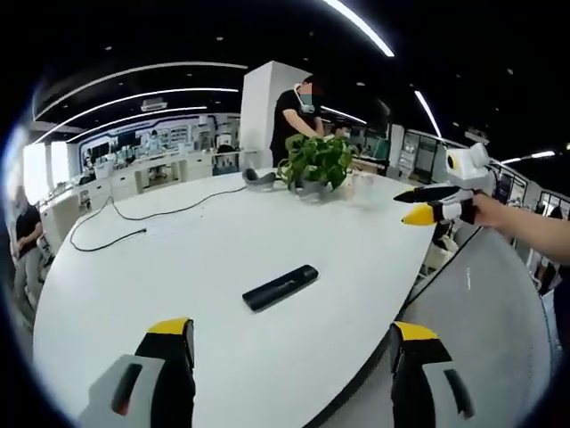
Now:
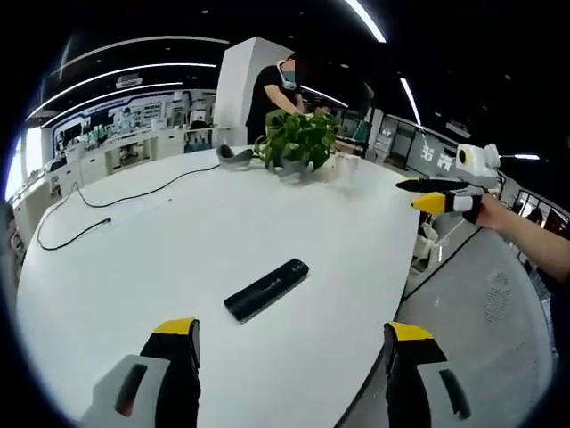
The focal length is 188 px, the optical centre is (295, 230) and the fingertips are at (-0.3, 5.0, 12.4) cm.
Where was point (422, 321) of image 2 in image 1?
[426, 320]
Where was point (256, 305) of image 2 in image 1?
[270, 299]
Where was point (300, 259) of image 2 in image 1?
[311, 265]
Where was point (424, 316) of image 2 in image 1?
[428, 315]
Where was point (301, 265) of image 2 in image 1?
[312, 270]
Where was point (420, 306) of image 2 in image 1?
[423, 306]
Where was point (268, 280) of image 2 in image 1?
[281, 280]
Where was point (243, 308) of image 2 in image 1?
[259, 301]
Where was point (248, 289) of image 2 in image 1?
[263, 286]
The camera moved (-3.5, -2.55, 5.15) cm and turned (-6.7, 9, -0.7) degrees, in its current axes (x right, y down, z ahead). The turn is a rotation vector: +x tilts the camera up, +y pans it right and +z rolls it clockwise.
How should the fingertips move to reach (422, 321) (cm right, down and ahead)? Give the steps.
In image 1: (426, 320)
Lens distortion: too large to triangulate
Depth by eye ≈ 22.0 cm
Right of the camera ≈ 20.0 cm
Down from the camera ≈ 14.3 cm
Offset = (right, down, depth) - fingertips = (20.0, 14.3, 22.0) - (-0.3, 5.0, 12.4) = (20.3, 9.3, 9.6) cm
Between the fingers? no
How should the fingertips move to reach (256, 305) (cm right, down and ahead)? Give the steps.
In image 1: (270, 299)
Lens distortion: small
With the camera's turn undone = (270, 299) rotated by (6.7, -9, 0.7) degrees = (240, 276)
Shift in y = 276 - 305 = -29 px
Pixels from centre = 276 - 230 = 46 px
Depth = (focal length · move down - pixels from centre · move ahead) / shift = (188 · (-2.55) - 46 · 5.15) / (-29) = (-479.4 - 236.9) / (-29) = -716.3 / (-29) = 24.7 cm
Right of the camera ≈ -5.5 cm
Down from the camera ≈ 10.6 cm
Offset = (right, down, depth) - fingertips = (-5.5, 10.6, 24.7) - (-0.3, 5.0, 12.4) = (-5.2, 5.6, 12.3) cm
Between the fingers? no
